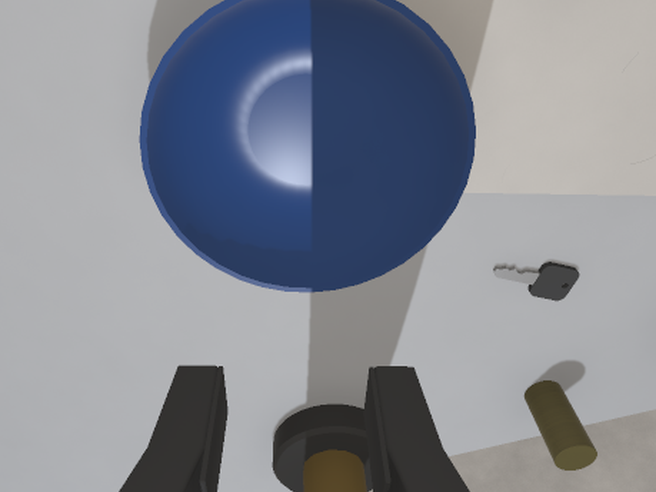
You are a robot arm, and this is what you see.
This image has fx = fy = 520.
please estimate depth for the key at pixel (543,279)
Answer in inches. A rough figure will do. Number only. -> 13
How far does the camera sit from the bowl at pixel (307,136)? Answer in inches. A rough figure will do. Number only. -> 10
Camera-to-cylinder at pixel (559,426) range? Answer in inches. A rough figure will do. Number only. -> 14
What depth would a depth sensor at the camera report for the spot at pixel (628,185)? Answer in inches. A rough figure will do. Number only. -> 11
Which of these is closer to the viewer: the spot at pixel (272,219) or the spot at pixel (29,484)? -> spot at pixel (272,219)
